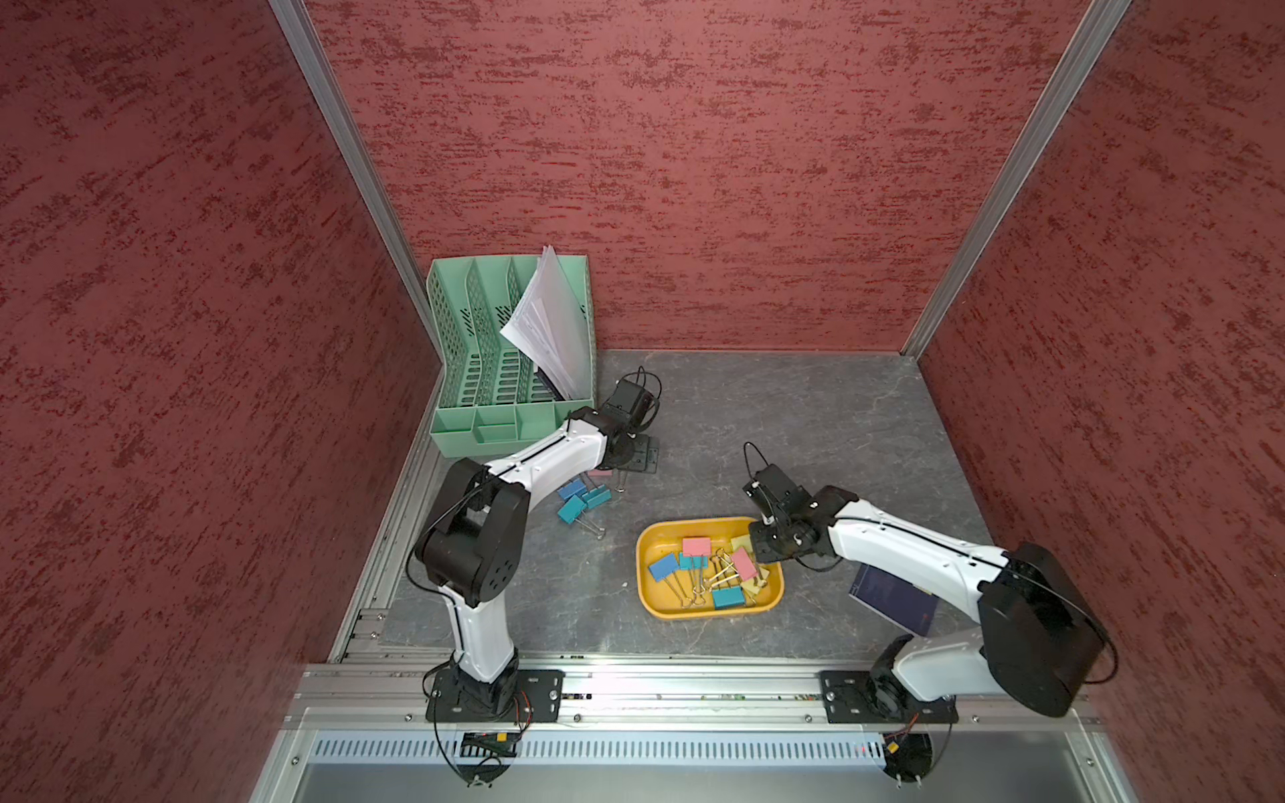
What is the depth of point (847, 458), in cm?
104.4
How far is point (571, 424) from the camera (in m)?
0.661
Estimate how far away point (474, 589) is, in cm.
48.8
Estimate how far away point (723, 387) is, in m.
1.169
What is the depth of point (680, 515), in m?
0.958
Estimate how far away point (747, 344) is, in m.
1.262
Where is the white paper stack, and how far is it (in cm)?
(551, 318), 95.0 cm
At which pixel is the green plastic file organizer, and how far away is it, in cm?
(491, 388), 113.4 cm
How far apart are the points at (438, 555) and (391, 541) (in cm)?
54.1
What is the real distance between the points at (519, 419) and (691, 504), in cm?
40.0
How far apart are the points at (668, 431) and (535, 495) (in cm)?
57.3
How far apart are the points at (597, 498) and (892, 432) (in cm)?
66.9
